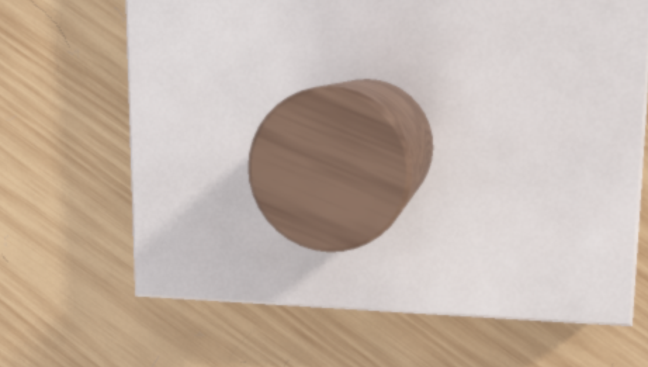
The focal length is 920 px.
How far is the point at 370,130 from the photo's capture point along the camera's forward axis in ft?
0.537

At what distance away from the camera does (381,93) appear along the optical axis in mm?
178

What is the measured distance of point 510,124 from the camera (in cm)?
20.3

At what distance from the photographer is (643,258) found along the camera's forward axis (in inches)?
8.80

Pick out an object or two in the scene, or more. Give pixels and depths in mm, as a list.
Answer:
- box (426, 17): 203 mm
- cylinder (339, 162): 166 mm
